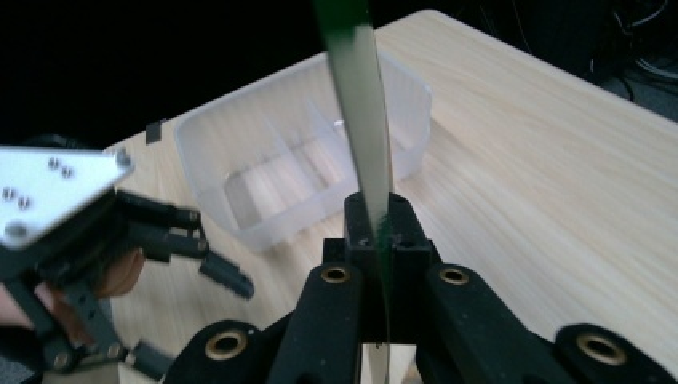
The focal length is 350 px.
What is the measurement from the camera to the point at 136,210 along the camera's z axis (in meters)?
0.223

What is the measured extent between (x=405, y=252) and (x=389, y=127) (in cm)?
37.0

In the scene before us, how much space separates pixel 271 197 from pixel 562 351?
358 millimetres

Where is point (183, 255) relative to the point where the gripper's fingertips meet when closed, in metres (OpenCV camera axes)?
(-0.109, 0.032, 0.112)

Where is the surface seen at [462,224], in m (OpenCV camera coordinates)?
(0.120, 0.030, 0.333)

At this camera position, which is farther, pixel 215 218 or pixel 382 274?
pixel 215 218

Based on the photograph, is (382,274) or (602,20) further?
(602,20)

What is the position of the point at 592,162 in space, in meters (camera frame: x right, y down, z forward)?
(0.261, -0.031, 0.352)

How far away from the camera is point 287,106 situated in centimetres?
40.1

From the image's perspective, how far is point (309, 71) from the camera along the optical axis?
1.270 feet

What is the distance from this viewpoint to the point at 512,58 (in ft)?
1.598

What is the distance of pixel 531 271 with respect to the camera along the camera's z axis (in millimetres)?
293

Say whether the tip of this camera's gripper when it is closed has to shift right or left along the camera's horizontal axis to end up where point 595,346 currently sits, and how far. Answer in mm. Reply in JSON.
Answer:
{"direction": "right", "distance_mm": 32}

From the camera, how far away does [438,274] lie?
2.85 inches

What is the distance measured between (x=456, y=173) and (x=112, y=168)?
313 mm

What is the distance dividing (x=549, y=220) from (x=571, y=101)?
0.608 feet

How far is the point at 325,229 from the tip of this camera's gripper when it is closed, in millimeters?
246

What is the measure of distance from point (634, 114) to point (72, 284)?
534 millimetres

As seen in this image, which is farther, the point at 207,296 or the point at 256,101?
the point at 256,101

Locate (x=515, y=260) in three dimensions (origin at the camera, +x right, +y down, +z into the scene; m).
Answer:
(0.155, 0.058, 0.301)

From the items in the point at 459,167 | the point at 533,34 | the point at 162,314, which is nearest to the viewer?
the point at 162,314

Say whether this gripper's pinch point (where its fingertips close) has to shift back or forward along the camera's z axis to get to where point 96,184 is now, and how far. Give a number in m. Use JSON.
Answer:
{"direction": "forward", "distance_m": 0.060}

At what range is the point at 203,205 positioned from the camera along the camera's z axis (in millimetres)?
301

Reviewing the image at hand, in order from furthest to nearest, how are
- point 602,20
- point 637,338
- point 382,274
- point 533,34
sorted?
point 533,34 > point 602,20 > point 637,338 > point 382,274

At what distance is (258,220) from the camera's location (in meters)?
0.377

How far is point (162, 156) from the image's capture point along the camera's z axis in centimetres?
46.9

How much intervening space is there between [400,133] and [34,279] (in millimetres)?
349
